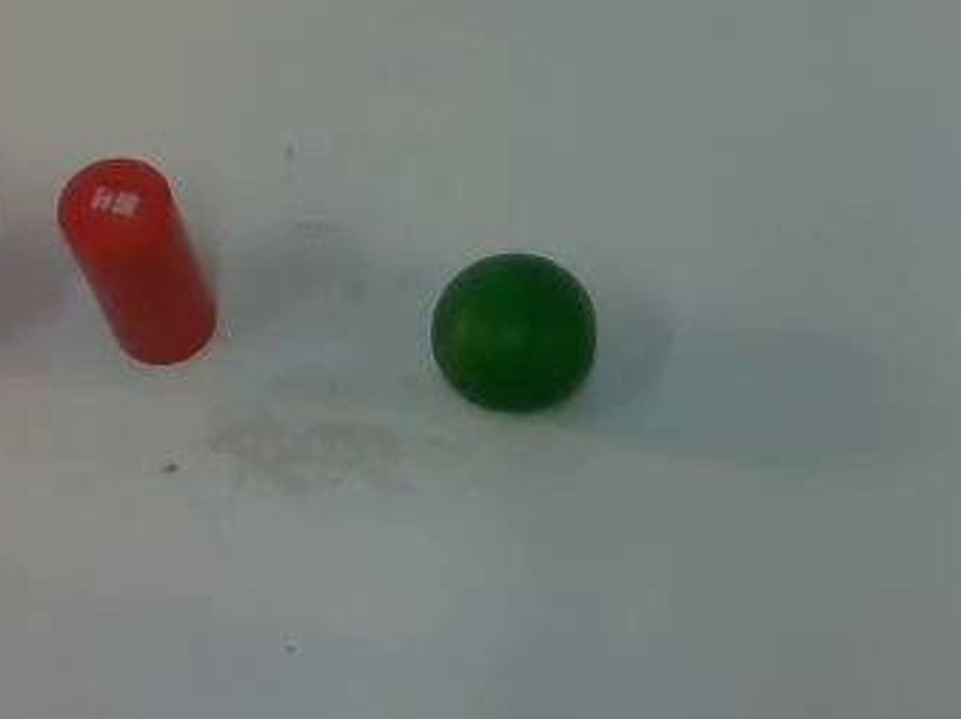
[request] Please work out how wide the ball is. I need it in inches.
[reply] 1.7
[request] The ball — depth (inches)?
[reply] 17.9
